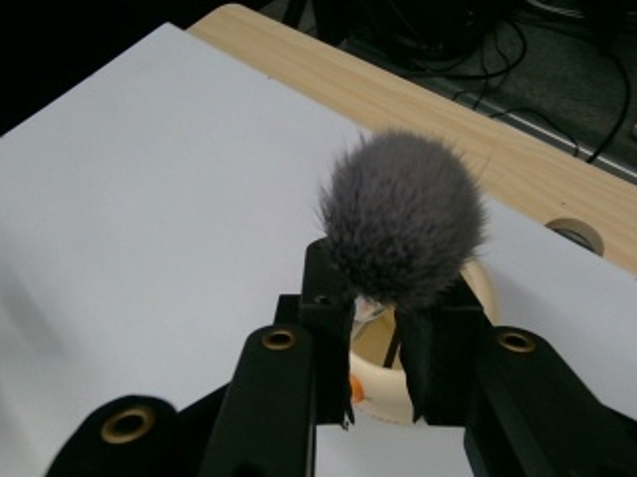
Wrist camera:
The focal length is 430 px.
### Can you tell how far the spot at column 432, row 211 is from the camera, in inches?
2.7 in

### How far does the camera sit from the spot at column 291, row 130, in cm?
43.9 cm

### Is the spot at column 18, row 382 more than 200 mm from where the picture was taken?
yes

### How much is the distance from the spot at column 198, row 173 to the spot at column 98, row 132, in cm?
15.0 cm

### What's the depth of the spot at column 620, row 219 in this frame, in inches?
14.0 in

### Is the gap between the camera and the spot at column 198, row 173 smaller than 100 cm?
yes

